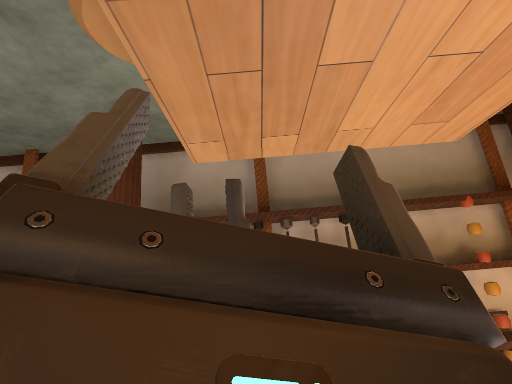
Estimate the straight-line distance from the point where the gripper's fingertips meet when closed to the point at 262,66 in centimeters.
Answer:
52.1

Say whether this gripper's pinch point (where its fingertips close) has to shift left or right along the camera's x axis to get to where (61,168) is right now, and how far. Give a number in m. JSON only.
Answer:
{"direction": "left", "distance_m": 0.053}

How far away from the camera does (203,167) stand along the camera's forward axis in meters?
2.707

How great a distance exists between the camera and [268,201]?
2.462m

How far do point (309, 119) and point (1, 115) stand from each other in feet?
7.881

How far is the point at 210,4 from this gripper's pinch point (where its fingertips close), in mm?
422

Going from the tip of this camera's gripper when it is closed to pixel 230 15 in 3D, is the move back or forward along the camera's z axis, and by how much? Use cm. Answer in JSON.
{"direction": "forward", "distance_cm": 33.9}

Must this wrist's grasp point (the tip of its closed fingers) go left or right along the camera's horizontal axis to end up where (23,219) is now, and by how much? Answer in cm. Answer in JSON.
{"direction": "left", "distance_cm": 4.1}

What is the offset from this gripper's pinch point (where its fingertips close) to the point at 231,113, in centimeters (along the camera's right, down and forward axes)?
(-6.3, -18.1, 62.7)

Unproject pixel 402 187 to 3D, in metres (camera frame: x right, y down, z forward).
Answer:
(1.320, -0.041, 2.622)

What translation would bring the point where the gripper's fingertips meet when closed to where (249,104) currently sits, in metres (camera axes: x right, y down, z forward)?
(-0.014, -0.195, 0.594)

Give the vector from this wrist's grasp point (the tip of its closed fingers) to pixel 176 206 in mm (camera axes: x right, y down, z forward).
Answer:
(-48, 38, 36)

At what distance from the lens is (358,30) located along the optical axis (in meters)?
0.543

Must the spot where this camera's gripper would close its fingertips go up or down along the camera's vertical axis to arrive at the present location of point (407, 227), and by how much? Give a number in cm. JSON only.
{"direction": "down", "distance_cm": 4.2}

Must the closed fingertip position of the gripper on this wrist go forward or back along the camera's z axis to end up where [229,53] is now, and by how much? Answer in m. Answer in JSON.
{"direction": "forward", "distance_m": 0.420}

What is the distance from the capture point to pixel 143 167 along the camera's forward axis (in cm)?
271.7

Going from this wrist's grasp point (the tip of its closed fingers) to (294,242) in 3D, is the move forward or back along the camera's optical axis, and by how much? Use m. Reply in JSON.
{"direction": "back", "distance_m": 0.081}

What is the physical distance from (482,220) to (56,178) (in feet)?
10.447

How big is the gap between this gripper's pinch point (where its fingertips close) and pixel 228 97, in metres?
0.596

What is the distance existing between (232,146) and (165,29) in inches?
19.31
